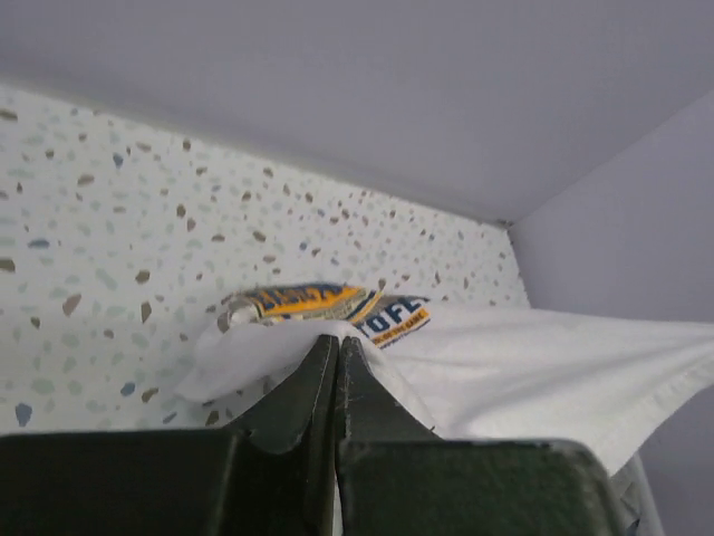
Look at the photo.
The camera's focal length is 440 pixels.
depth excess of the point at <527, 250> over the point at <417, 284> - 25 cm
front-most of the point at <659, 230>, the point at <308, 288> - the point at <308, 288>
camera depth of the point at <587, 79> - 70 cm
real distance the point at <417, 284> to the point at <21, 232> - 57 cm
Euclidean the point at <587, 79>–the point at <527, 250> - 42 cm
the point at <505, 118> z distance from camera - 75 cm
